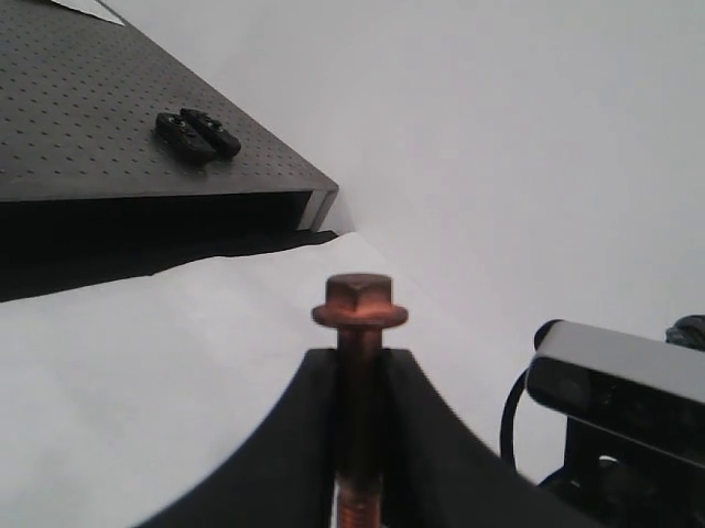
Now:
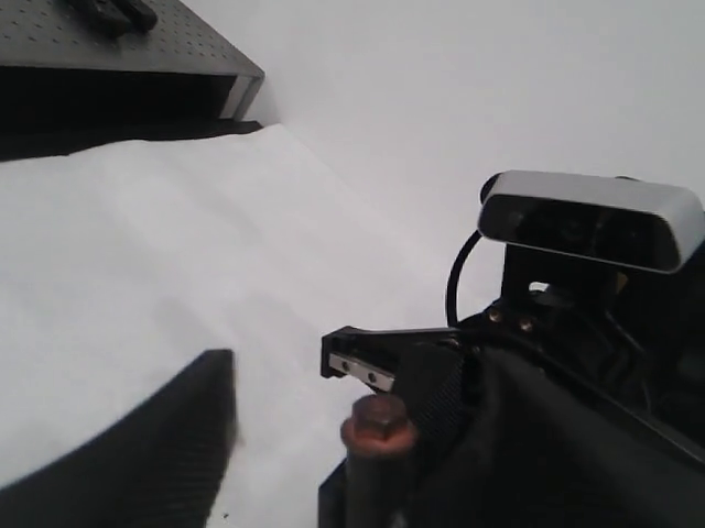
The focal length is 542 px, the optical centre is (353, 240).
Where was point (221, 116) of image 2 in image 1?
[299, 227]
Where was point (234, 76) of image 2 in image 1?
[309, 191]
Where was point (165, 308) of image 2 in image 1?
[228, 427]
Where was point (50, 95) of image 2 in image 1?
[140, 220]
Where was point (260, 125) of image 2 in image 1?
[335, 235]
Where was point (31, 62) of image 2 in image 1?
[124, 193]
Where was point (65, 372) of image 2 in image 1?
[124, 497]
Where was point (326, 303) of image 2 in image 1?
hidden
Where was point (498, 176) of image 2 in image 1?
moved
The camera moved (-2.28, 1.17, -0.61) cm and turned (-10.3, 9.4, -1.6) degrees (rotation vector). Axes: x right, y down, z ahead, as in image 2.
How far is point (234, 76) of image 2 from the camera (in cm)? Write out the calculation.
Match in image 1: (309, 191)
Lens distortion: small
Without the rotation = (309, 191) rotated by (10.3, -9.4, 1.6) degrees = (217, 84)
Parallax in x = 217 - 234 = -17 px
Pixels from centre = 217 - 353 = -136 px
Depth = (focal length * move right - pixels from centre * move ahead) / parallax = (542 * (-2.28) - (-136) * (-0.61)) / (-17) = (-1235.76 - 82.96) / (-17) = -1318.72 / (-17) = 77.6 cm
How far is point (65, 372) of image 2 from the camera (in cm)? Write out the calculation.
Match in image 1: (124, 497)
Lens distortion: small
Without the rotation = (124, 497) rotated by (10.3, -9.4, 1.6) degrees = (24, 395)
Parallax in x = 24 - 65 = -41 px
Pixels from centre = 24 - 353 = -329 px
Depth = (focal length * move right - pixels from centre * move ahead) / parallax = (542 * (-2.28) - (-329) * (-0.61)) / (-41) = (-1235.76 - 200.69) / (-41) = -1436.45 / (-41) = 35.0 cm
